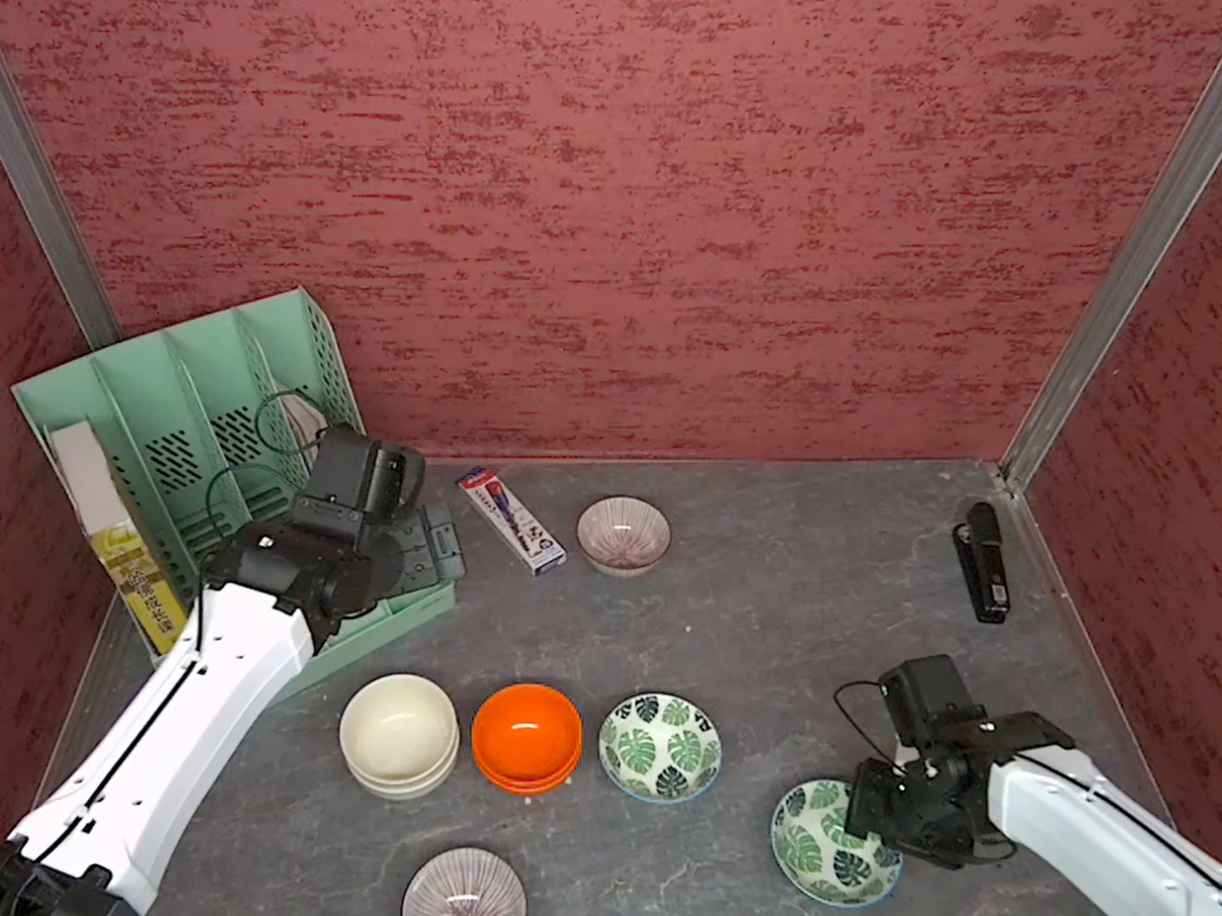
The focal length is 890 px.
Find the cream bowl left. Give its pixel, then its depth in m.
(401, 731), 0.927 m
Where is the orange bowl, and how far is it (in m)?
(525, 740), 0.928 m
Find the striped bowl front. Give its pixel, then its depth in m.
(464, 910), 0.843 m
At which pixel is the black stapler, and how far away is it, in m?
(978, 544), 1.133 m
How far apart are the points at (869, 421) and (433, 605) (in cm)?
64.3
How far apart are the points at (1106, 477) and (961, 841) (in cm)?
57.0
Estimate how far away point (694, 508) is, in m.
1.193
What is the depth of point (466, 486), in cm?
119.5
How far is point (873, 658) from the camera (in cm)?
103.9
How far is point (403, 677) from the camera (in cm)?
90.7
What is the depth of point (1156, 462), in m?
1.004
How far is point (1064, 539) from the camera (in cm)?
118.0
